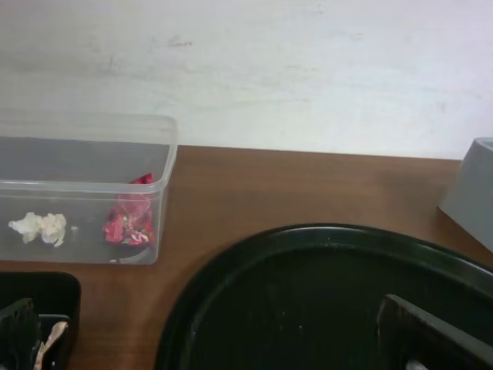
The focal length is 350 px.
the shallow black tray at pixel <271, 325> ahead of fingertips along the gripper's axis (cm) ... 14.6
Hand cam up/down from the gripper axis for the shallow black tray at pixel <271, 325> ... down
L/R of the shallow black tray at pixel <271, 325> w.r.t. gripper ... right
